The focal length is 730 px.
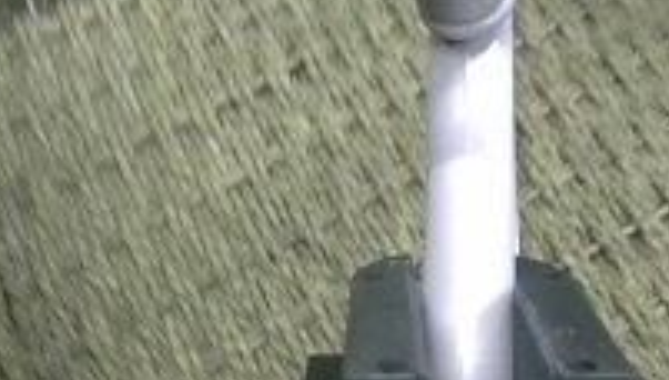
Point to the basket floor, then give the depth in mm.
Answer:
[104,201], 228 mm

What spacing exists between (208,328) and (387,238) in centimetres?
5.8

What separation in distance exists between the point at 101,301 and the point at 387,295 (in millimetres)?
139

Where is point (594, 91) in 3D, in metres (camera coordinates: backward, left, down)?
(-0.227, -0.082, -0.031)

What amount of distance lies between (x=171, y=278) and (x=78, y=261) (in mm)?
29

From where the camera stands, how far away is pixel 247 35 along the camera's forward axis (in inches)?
9.84

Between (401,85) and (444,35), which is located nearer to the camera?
(444,35)

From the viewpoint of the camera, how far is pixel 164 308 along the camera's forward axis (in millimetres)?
211

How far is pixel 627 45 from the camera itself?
0.23 metres

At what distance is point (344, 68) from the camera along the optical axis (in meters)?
0.24

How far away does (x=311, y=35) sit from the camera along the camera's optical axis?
24.8 centimetres

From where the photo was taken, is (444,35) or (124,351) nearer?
(444,35)

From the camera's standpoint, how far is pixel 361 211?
218 mm

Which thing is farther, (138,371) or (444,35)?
(138,371)

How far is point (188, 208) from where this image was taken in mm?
224

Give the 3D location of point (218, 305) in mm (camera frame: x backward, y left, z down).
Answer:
(-209, 33, 33)

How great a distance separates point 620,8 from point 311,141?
11.2cm

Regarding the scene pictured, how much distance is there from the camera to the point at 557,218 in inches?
8.24
